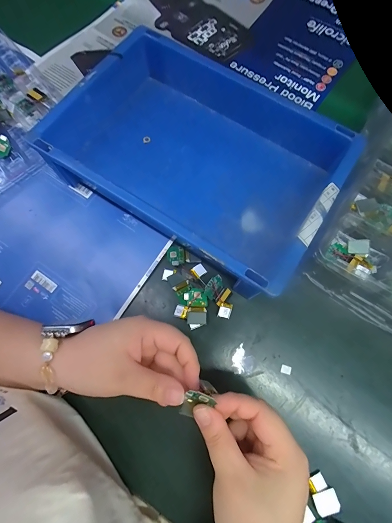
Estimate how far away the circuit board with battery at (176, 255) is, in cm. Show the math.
Edge pixels: (176, 244), (176, 266)
Real size: about 2.5 cm
Apparent size = 266 - 244 = 22 px
Focal length: about 270 px
Depth = focal length * real size / apparent size = 270 * 2.5 / 22 = 30.7 cm
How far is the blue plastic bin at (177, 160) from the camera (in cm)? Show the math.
Edge pixels: (73, 88), (318, 232)
Real size: about 33.2 cm
Apparent size = sqrt((318 - 73)^2 + (232 - 88)^2) = 284 px
Depth = focal length * real size / apparent size = 270 * 33.2 / 284 = 31.6 cm
